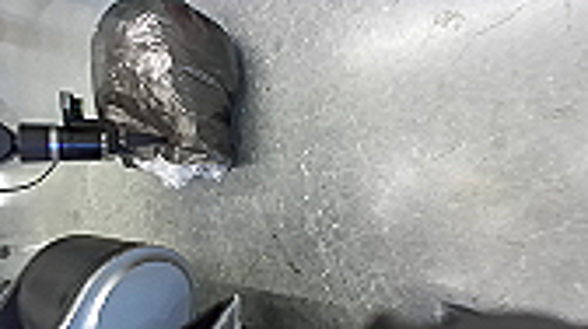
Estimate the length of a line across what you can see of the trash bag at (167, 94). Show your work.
Actual span ≈ 24.2 cm
Opposite edges: (96, 94), (236, 94)
Span in pixels = 236 - 96 = 140 px
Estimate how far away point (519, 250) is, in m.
0.357
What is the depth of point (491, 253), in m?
0.373
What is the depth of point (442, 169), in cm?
40.5
